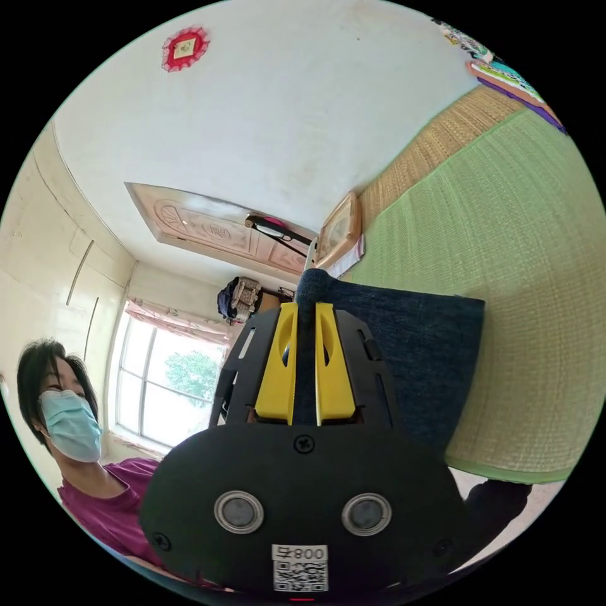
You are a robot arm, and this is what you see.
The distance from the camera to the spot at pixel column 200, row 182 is 3.1 feet.
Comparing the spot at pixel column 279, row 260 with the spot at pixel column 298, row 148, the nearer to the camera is the spot at pixel column 298, row 148.
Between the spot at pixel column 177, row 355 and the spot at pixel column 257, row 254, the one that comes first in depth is the spot at pixel column 257, row 254.
